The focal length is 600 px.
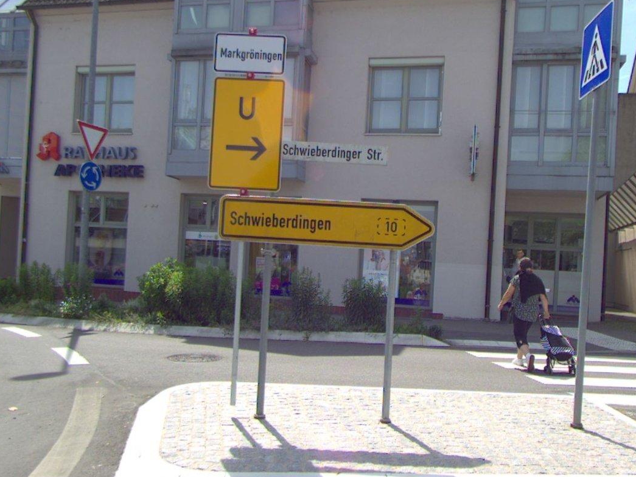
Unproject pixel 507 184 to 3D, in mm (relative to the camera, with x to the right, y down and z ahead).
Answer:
(4535, -1226, 14315)

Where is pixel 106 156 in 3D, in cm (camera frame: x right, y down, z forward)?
(-565, -209, 1627)

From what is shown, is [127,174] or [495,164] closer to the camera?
[495,164]

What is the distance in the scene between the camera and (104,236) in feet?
54.5

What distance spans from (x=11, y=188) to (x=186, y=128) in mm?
7498

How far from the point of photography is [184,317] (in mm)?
12169

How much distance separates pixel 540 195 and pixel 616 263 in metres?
12.1

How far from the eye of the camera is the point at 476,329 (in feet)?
37.8

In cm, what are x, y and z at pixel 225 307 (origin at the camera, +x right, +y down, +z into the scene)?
(-172, 124, 1111)

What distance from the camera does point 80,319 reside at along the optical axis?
37.7 feet

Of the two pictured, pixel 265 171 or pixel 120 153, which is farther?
pixel 120 153

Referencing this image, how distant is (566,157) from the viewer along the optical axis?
13641 mm

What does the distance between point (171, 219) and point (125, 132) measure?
8.58ft

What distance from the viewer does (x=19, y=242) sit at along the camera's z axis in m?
16.7

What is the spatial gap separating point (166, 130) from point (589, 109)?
11.9 meters

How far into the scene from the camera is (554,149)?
1379 cm

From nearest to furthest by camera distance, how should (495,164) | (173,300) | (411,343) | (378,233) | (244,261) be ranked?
(378,233) < (411,343) < (173,300) < (495,164) < (244,261)

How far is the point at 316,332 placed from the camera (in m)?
10.5

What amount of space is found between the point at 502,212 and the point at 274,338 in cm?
837

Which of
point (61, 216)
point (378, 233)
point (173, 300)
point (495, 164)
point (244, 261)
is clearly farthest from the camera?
point (61, 216)

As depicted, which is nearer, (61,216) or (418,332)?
(418,332)

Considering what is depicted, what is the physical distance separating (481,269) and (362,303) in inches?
154

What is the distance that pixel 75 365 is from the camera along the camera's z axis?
7229 mm
